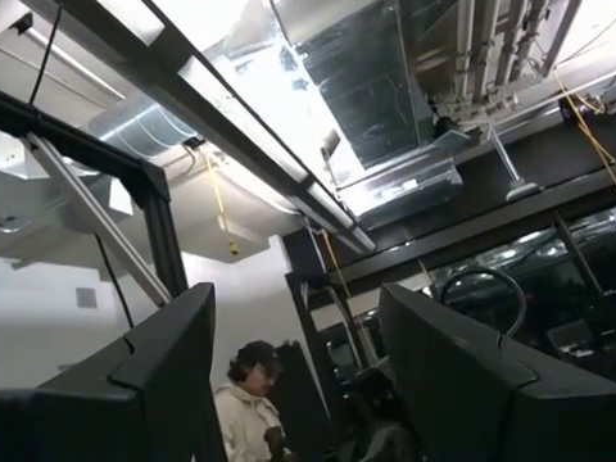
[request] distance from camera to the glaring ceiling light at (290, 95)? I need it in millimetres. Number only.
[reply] 2027
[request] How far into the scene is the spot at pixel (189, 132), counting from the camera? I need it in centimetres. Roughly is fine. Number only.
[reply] 193
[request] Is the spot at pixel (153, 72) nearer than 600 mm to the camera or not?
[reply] nope
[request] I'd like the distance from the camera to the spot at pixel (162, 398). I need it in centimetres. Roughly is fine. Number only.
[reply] 6
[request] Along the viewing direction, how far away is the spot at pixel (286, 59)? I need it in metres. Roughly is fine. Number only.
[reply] 1.77
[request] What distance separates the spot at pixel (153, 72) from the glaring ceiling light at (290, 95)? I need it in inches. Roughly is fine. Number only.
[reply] 40
